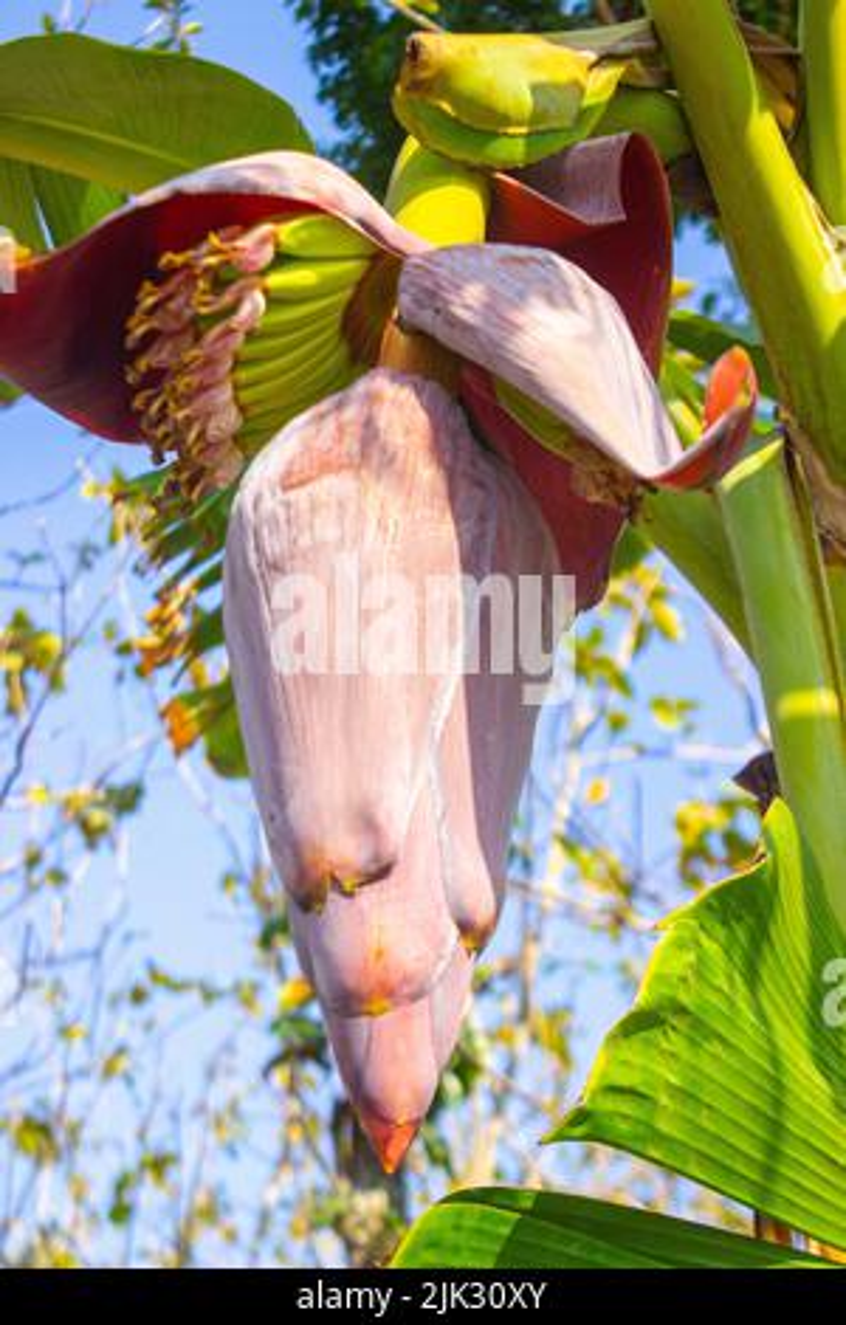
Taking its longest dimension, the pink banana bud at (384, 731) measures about 29 centimeters.
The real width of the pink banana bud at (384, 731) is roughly 11 centimeters.
